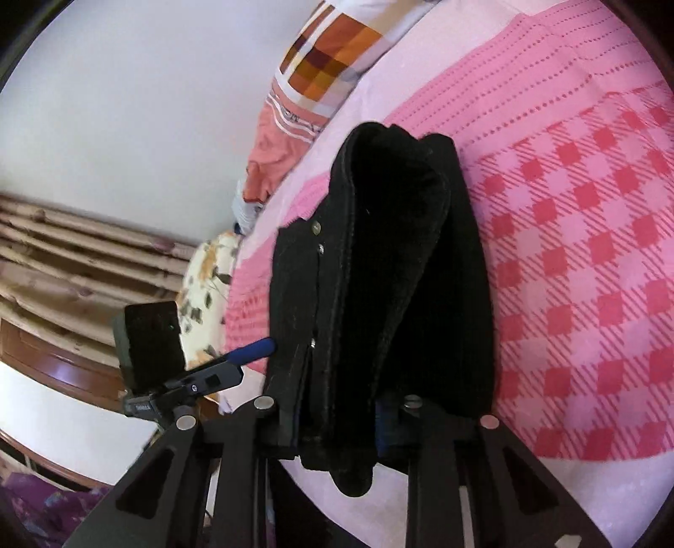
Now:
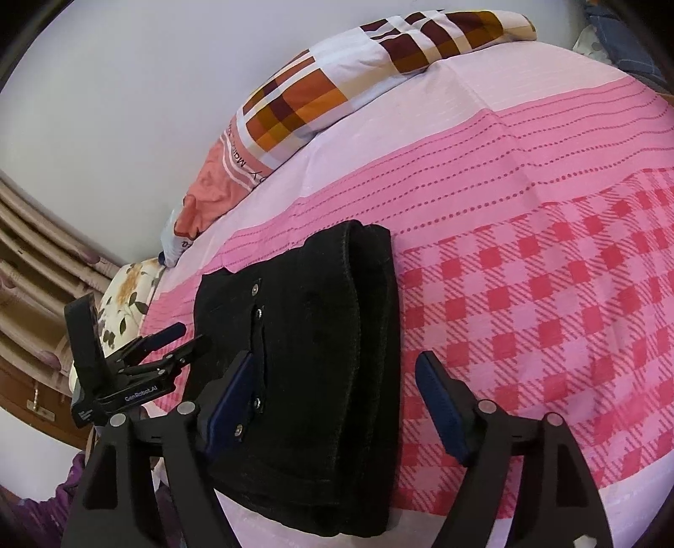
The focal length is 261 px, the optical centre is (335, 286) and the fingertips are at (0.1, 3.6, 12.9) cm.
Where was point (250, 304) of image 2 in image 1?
[315, 244]
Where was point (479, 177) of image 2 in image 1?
[536, 76]
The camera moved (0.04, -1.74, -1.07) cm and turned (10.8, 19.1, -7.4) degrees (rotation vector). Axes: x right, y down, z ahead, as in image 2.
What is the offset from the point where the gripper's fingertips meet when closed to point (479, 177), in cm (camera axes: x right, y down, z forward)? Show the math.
In image 1: (536, 76)
Lens distortion: too large to triangulate
Estimated depth ≈ 15.7 cm
Right of the camera ≈ 10.5 cm
Down from the camera ≈ -8.0 cm
Offset = (right, down, depth) - fingertips = (10.5, -8.0, 15.7) - (0.1, 3.6, 12.9) = (10.4, -11.6, 2.8) cm
Would the fingertips close on that exact spot? no
